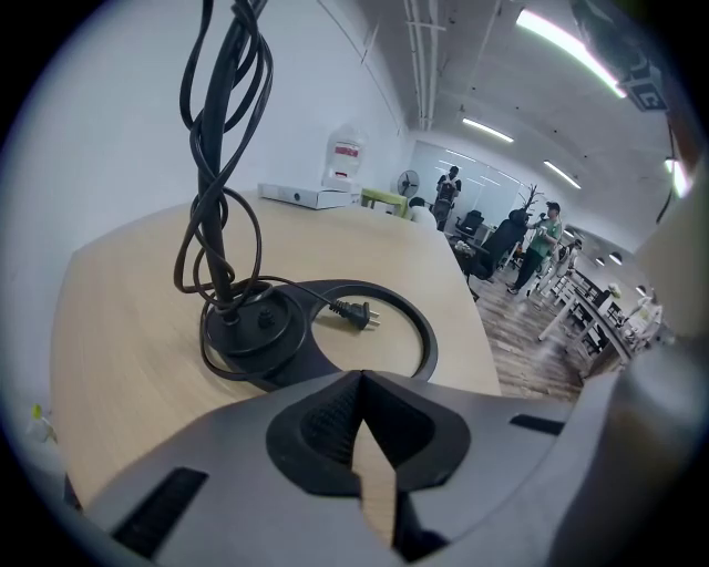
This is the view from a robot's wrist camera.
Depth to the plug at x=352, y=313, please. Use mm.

164 mm

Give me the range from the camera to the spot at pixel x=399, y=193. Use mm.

4198 mm

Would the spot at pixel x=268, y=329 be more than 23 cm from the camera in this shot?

No

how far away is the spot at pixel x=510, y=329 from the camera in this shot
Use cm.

143.1 cm

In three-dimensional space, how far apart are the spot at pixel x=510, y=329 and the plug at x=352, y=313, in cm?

217.1 cm

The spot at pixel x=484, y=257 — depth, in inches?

57.6 in

